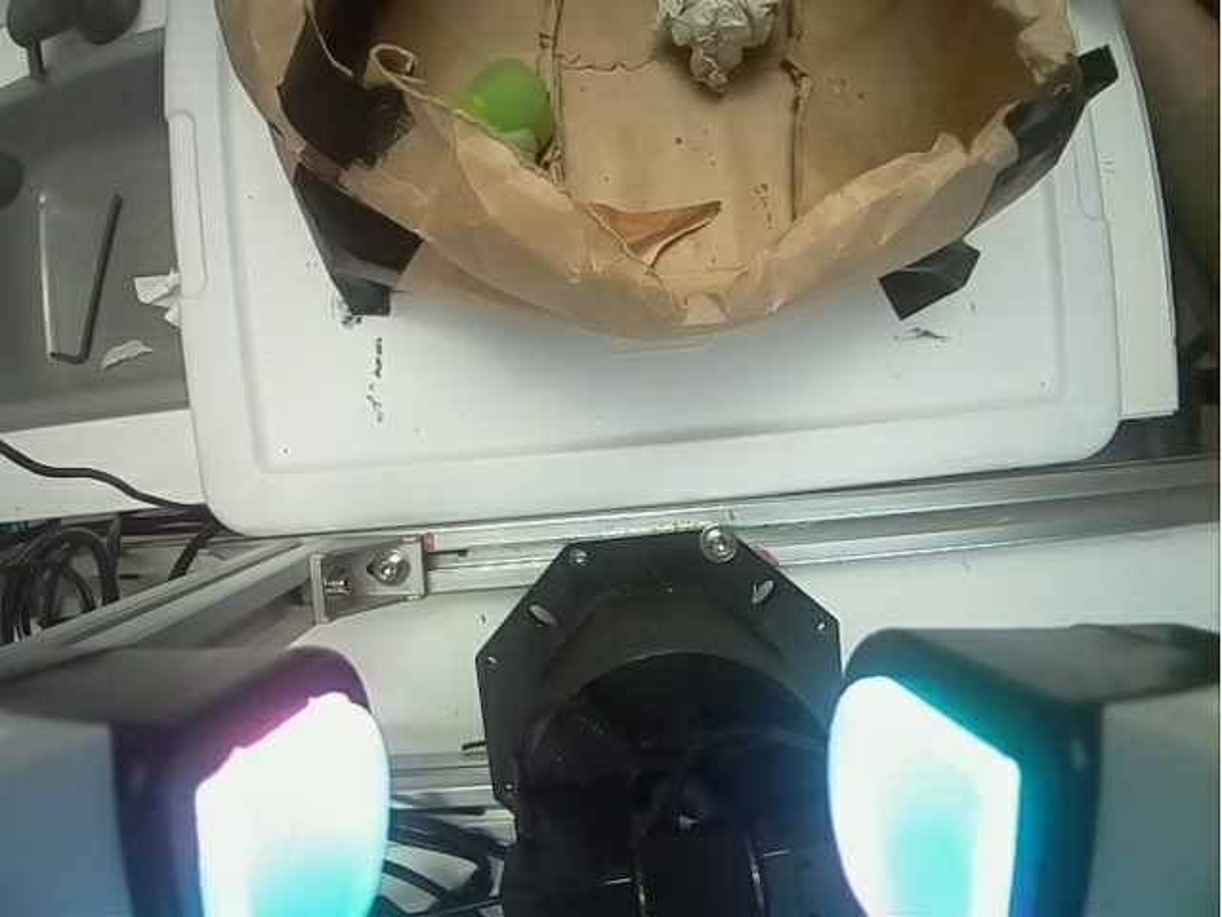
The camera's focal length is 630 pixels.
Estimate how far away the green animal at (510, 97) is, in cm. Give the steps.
Physical size ≈ 3.6 cm
Edge pixels: (477, 74), (553, 129)
Apparent size = √((553 − 477)² + (129 − 74)²) = 94 px
Distance from the camera = focal length × physical size / apparent size = 630 × 3.6 / 94 = 24.1 cm
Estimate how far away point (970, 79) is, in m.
0.22
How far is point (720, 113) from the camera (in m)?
0.27
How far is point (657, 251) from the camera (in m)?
0.27
